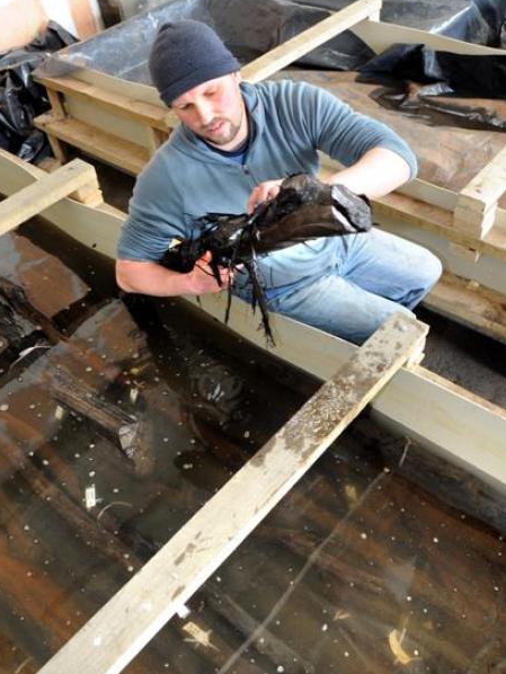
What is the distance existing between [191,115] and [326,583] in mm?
1164

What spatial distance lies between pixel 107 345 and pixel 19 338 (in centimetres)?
31

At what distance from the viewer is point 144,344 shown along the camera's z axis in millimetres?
2109

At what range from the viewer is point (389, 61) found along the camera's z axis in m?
2.86

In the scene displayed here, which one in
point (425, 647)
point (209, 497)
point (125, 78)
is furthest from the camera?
point (125, 78)

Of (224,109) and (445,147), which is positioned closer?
(224,109)

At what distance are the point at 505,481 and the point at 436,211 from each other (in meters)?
0.96

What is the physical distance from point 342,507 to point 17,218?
4.68 ft

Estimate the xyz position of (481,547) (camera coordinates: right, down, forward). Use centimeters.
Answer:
(55, 50, 153)

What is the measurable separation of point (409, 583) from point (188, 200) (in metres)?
1.09

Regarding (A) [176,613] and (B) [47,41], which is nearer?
(A) [176,613]

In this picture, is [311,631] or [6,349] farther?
[6,349]

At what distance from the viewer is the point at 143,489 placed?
1.73m

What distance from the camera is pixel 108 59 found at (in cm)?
315

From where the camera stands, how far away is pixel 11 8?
3250 millimetres

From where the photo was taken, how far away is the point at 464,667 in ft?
4.46

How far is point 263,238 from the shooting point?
4.61 feet

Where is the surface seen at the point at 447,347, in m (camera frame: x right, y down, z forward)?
(0.75, 0.04, 2.45)

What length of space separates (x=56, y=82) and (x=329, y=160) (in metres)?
1.44

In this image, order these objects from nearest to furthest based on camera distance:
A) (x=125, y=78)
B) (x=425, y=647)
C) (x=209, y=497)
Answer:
(x=425, y=647) → (x=209, y=497) → (x=125, y=78)

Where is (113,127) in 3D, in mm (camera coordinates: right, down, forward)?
(-651, -974, 2979)

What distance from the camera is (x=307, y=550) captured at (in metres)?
1.58

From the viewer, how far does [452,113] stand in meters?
2.65
